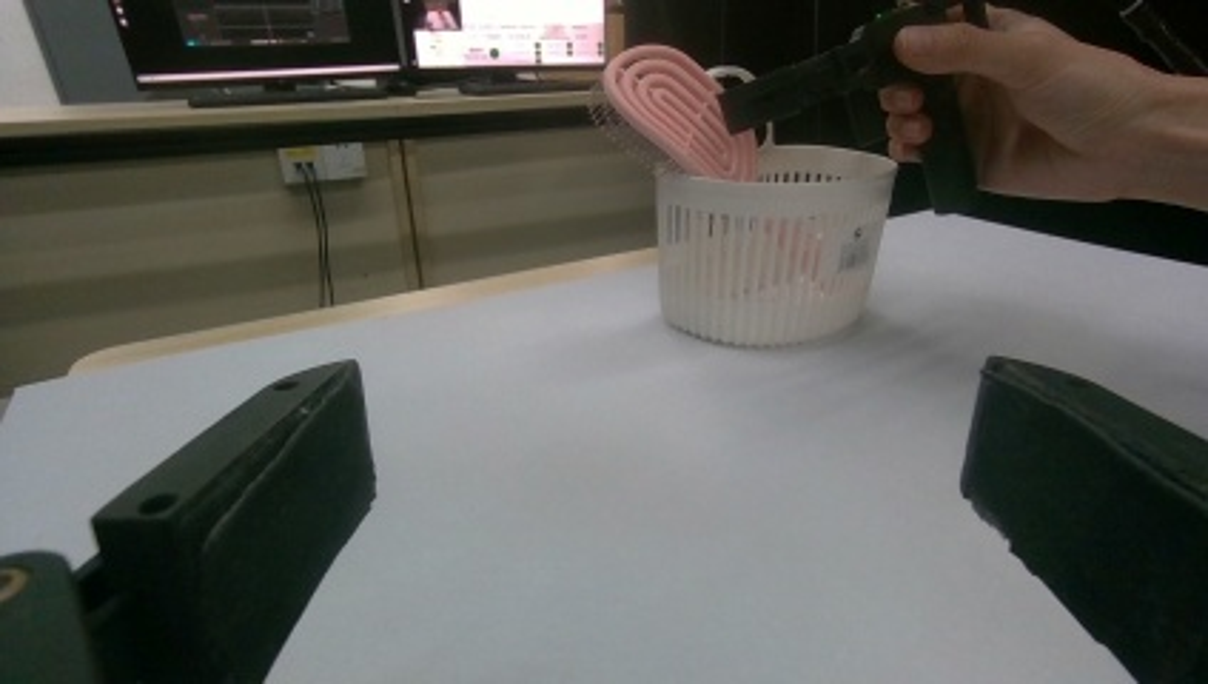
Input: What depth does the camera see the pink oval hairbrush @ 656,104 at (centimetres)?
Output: ~35.6cm.
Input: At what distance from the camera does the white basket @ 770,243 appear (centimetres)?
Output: ~34.9cm.
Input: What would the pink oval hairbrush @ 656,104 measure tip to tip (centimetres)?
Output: ~11.2cm.
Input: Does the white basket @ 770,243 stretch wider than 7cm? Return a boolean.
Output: True
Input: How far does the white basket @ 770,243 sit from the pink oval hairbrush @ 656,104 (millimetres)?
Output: ~104mm.
